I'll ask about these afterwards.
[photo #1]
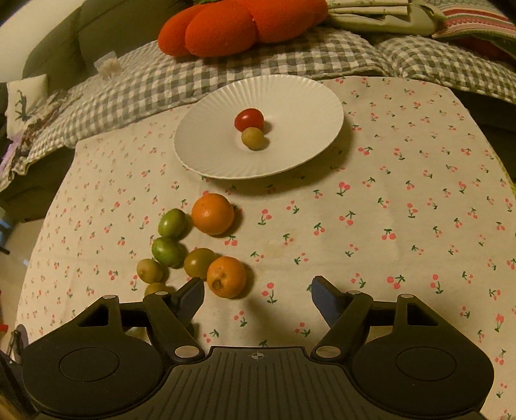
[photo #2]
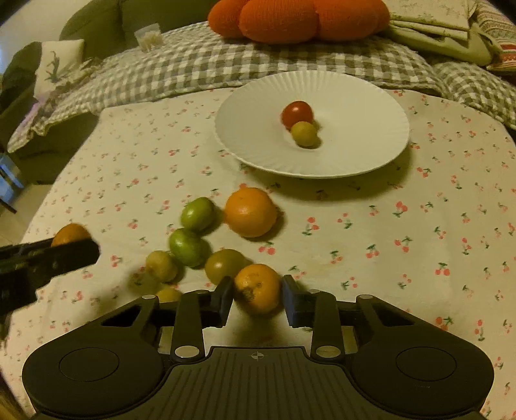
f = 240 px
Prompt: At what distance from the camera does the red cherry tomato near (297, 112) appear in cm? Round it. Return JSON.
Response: {"answer_cm": 24}

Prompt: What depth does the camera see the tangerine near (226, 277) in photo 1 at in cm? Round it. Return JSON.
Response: {"answer_cm": 19}

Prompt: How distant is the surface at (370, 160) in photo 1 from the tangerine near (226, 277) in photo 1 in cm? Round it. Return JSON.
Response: {"answer_cm": 20}

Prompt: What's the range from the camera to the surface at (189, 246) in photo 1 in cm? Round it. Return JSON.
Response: {"answer_cm": 24}

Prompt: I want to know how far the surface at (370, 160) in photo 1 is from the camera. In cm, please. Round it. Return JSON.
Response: {"answer_cm": 25}

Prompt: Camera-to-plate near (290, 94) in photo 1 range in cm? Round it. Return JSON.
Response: {"answer_cm": 30}

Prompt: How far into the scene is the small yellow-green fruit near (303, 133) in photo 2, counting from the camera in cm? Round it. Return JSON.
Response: {"answer_cm": 23}

